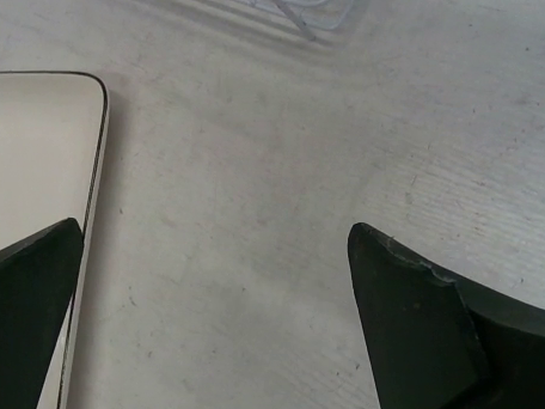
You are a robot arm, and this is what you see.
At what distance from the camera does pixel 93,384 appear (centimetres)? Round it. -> 29 cm
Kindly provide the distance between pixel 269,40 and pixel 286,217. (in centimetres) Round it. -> 10 cm
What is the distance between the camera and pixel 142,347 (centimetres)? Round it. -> 28 cm
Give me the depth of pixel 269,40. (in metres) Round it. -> 0.27 m
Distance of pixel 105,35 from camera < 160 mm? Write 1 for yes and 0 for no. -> 0
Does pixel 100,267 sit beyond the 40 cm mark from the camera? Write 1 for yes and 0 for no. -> 0
